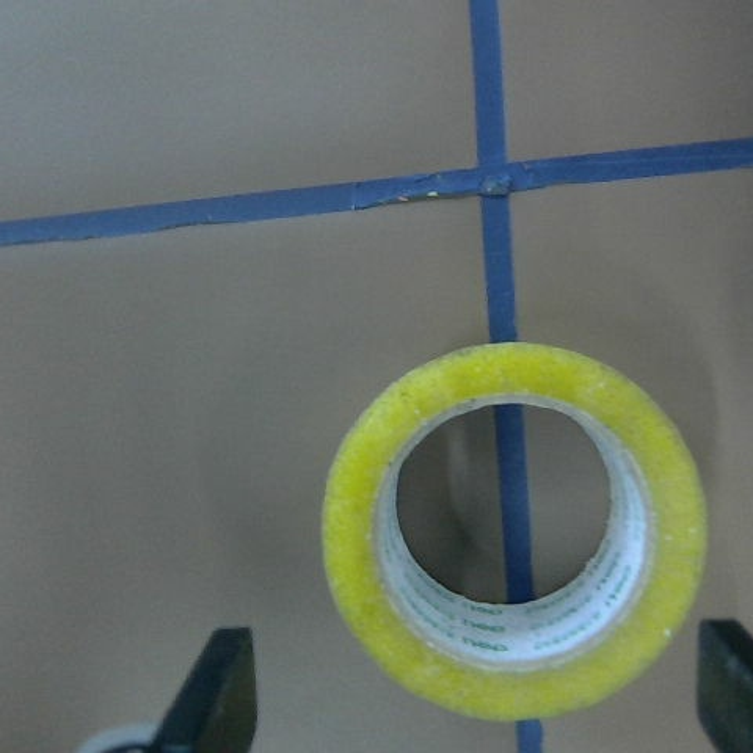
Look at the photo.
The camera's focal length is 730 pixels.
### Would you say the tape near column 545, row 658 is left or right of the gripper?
right

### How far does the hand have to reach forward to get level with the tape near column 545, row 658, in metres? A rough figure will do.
0.05

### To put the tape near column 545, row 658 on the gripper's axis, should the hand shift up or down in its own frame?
down

